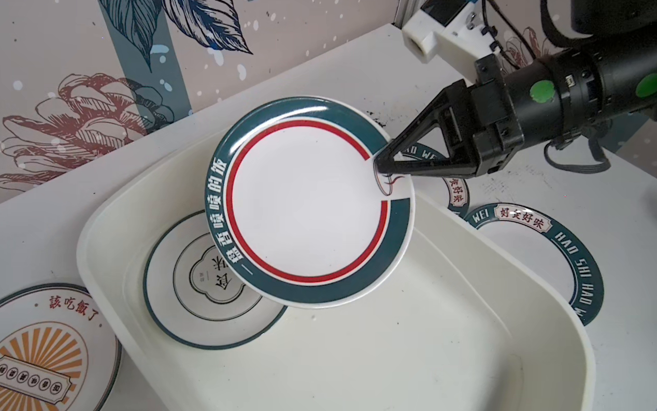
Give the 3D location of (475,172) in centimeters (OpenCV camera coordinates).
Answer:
(11.6, -2.3, 30.0)

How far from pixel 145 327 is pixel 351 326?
233 mm

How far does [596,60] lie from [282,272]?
0.848 feet

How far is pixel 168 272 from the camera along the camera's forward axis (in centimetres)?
40.3

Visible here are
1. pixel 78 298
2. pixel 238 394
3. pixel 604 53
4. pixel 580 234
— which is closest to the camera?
pixel 604 53

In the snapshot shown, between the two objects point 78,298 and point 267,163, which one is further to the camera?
point 78,298

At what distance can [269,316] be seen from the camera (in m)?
0.395

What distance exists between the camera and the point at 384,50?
2.604 ft

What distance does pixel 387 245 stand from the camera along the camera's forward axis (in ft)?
0.996

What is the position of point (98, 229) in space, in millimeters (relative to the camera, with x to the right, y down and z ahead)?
(-244, 24, 344)

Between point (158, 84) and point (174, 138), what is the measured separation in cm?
8.0

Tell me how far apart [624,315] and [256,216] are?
47.9 centimetres

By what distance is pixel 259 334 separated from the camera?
37.1 centimetres

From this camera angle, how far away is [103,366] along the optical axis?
1.088ft

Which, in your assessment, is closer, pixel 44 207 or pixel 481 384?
pixel 481 384

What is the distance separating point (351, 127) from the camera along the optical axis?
0.334 m

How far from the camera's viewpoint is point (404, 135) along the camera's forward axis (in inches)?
12.53

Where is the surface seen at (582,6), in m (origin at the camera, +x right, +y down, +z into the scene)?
(0.161, -0.117, 0.256)

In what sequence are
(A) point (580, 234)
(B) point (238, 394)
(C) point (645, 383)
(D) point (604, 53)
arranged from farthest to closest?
(A) point (580, 234) → (C) point (645, 383) → (B) point (238, 394) → (D) point (604, 53)

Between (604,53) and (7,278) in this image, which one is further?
(7,278)

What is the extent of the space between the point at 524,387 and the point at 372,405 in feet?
0.531

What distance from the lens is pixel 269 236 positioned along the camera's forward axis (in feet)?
0.967

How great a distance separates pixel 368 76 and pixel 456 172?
1.550 ft
